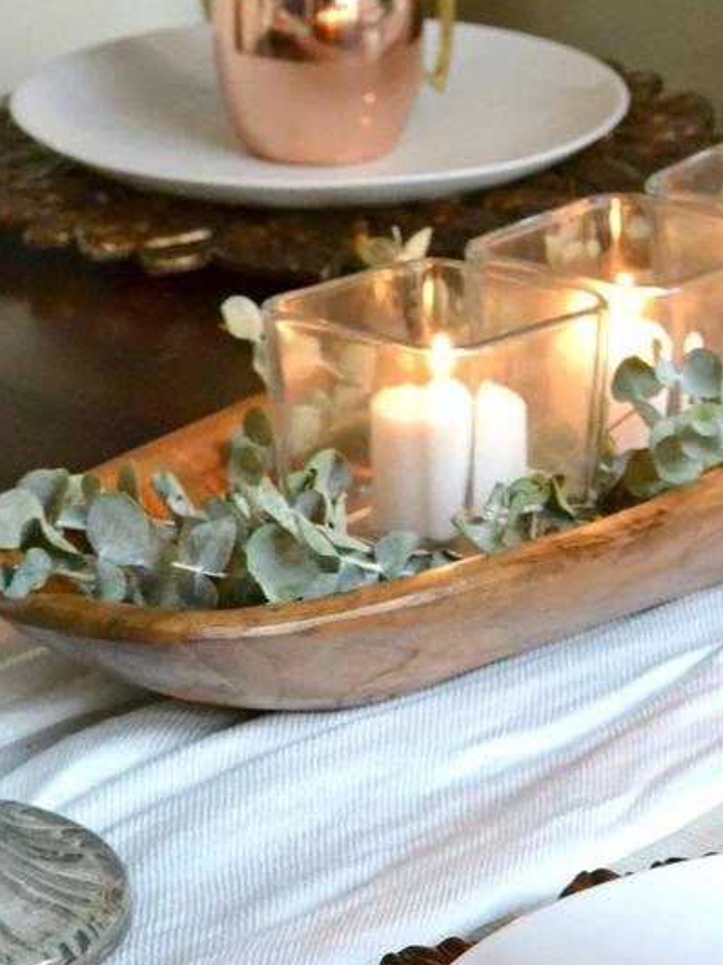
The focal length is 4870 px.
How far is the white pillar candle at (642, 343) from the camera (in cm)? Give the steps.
Endpoints: (627, 272), (631, 448)
Physical span ≈ 6.1 cm
Apparent span = √((631 - 627)² + (448 - 272)²) = 176 px
Distance from the camera = focal length × physical span / apparent span = 4870 × 6.1 / 176 = 168.8 cm
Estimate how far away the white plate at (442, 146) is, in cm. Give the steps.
Endpoints: (10, 115), (625, 115)
Physical span ≈ 27.0 cm
Apparent span = 625 - 10 = 615 px
Distance from the camera = focal length × physical span / apparent span = 4870 × 27.0 / 615 = 213.8 cm
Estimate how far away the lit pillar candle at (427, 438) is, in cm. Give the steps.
Endpoints: (438, 335), (438, 542)
Physical span ≈ 6.8 cm
Apparent span = 542 - 335 = 207 px
Distance from the camera = focal length × physical span / apparent span = 4870 × 6.8 / 207 = 160.0 cm
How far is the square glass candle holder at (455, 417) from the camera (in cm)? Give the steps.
Endpoints: (265, 388), (606, 388)
Physical span ≈ 11.3 cm
Apparent span = 606 - 265 = 341 px
Distance from the camera = focal length × physical span / apparent span = 4870 × 11.3 / 341 = 161.4 cm
